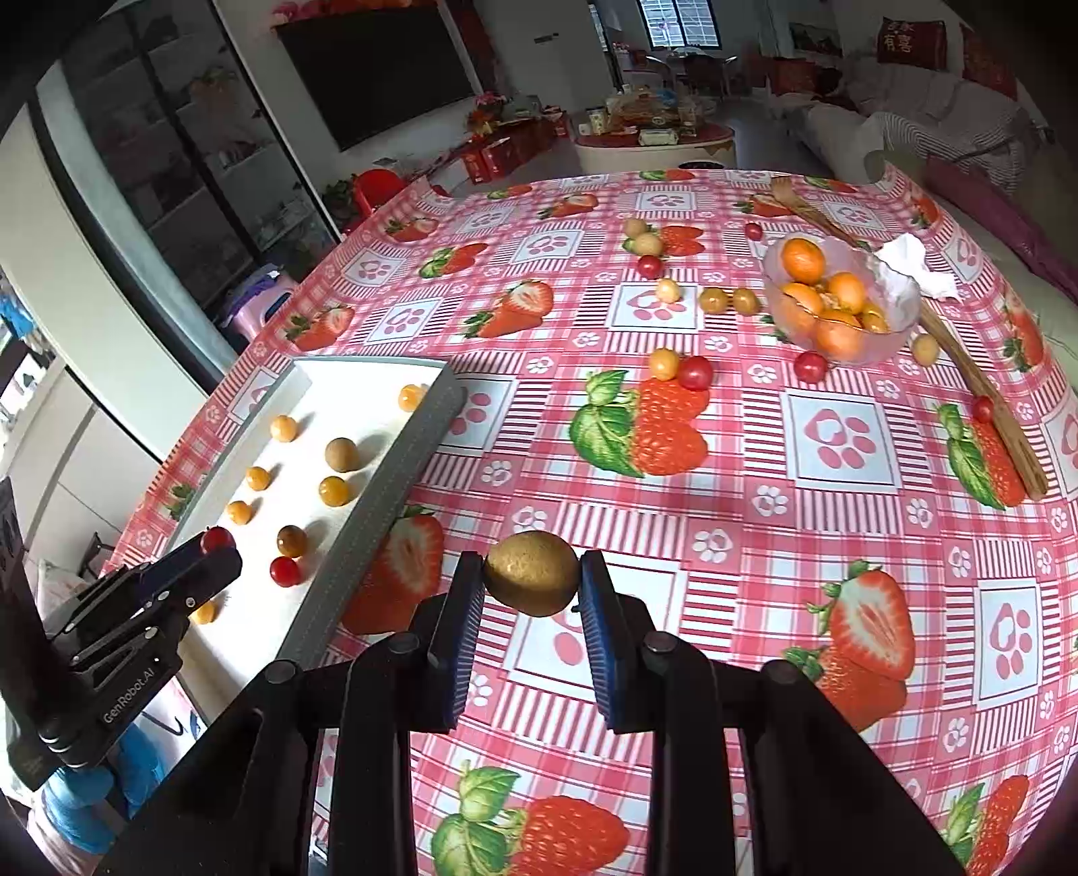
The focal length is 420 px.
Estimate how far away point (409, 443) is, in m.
0.250
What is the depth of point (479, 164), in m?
2.501
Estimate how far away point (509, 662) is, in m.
0.182
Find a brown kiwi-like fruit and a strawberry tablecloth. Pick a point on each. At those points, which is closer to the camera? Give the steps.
Brown kiwi-like fruit: pixel (533, 573), depth ≈ 11.1 cm
Strawberry tablecloth: pixel (742, 472), depth ≈ 20.3 cm
Comparison: 11.1 < 20.3
Answer: brown kiwi-like fruit
